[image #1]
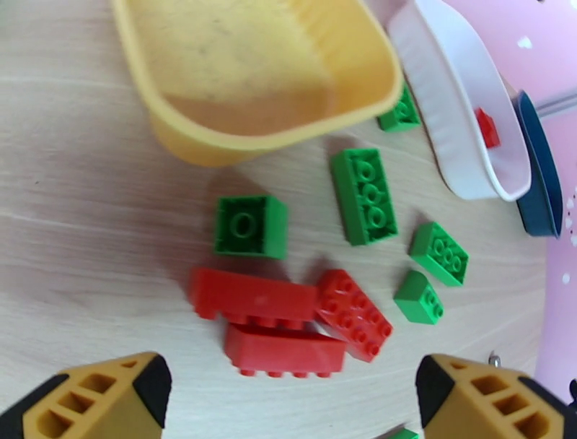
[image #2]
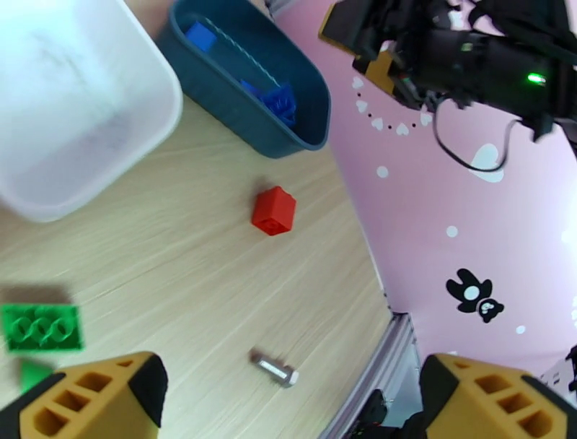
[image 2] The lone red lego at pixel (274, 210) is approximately 4.4 centimeters in width.
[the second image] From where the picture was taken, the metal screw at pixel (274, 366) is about 28.0 centimeters away.
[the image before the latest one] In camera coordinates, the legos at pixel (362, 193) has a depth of 19.7 centimeters.
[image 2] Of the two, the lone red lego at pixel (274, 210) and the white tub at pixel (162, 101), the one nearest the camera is the white tub.
